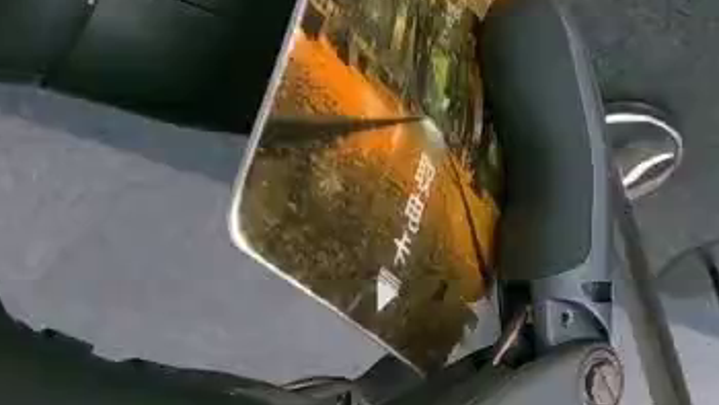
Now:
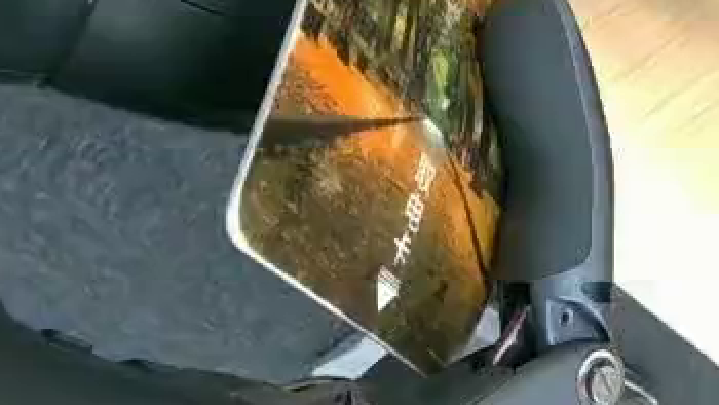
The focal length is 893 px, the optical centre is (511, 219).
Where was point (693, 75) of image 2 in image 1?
out of view
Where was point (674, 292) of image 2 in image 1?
out of view
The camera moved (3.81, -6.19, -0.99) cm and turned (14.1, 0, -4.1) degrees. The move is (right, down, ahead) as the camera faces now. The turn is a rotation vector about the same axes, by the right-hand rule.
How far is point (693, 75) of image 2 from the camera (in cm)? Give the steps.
Match in image 1: out of view, so can't triangulate
Depth ≈ 24.1 cm
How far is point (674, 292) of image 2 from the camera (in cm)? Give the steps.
Match in image 1: out of view, so can't triangulate
Depth ≈ 30.7 cm
